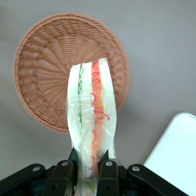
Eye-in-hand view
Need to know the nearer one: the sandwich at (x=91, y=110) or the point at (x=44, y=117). The sandwich at (x=91, y=110) is in front.
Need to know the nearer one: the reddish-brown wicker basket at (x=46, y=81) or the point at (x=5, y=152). The reddish-brown wicker basket at (x=46, y=81) is in front.
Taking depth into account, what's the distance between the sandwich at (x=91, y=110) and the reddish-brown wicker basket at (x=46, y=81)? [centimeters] Estimated: 33.0 cm.
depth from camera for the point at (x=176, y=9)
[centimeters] It's roughly 37.6 cm from the lens.
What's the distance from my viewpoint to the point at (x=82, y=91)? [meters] The depth is 0.163 m.
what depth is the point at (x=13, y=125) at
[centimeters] Close to 49.8 cm.
